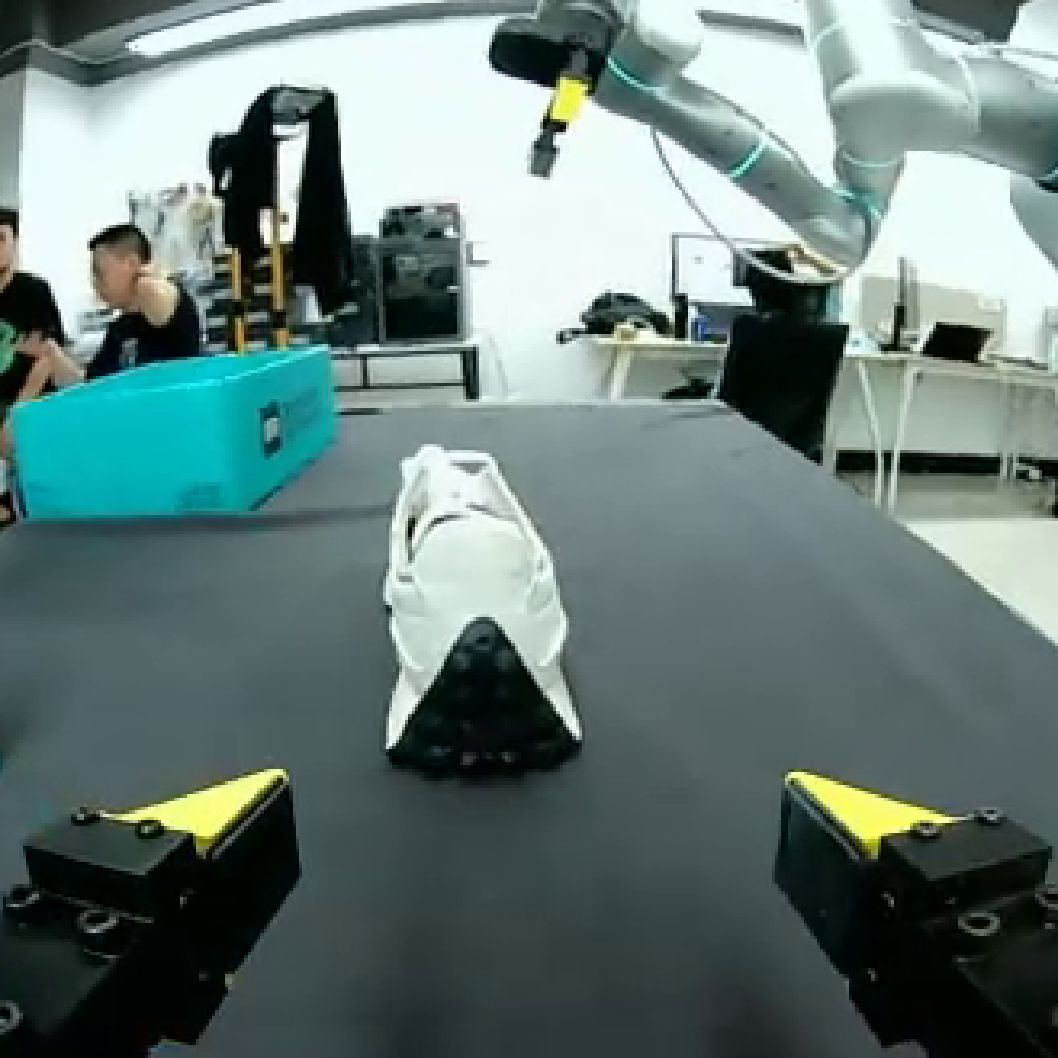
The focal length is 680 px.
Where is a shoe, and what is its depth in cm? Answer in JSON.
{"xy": [474, 612], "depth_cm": 28.1}
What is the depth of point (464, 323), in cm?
286.4
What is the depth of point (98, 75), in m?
2.71
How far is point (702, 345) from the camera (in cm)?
274.6
